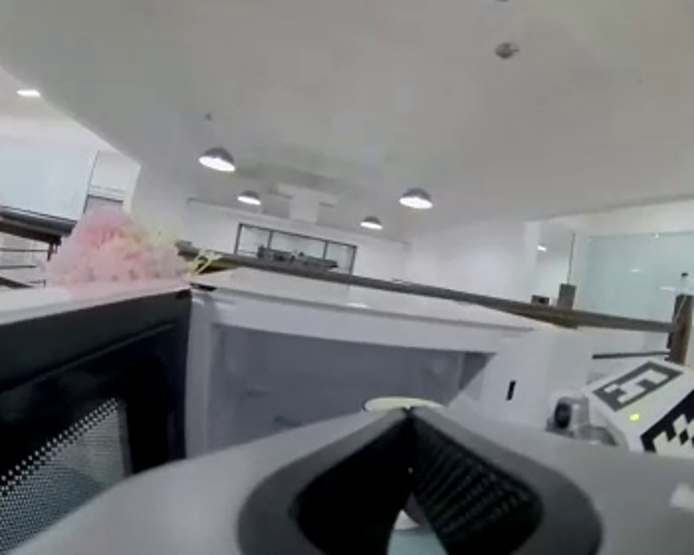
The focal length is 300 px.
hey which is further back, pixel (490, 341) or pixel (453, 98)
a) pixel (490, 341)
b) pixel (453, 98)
b
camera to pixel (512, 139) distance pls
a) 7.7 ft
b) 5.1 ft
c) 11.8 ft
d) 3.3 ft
c
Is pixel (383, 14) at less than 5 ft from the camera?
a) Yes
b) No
b
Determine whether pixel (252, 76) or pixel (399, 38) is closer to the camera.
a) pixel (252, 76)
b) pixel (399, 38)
b
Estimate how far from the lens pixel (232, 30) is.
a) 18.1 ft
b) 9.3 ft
b
